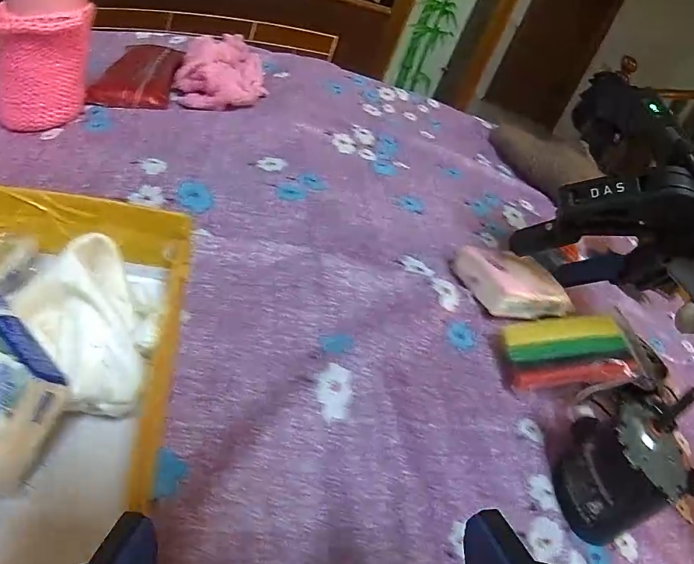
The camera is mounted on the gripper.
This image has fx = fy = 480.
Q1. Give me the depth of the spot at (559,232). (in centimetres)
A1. 28.4 centimetres

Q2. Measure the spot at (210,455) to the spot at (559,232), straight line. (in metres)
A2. 0.241 metres

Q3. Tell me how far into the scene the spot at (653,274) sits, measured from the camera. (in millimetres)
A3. 296 millimetres

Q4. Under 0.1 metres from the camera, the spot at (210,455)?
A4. No

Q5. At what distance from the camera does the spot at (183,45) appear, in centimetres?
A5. 51.9 centimetres

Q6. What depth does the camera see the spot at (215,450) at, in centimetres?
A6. 16.9 centimetres

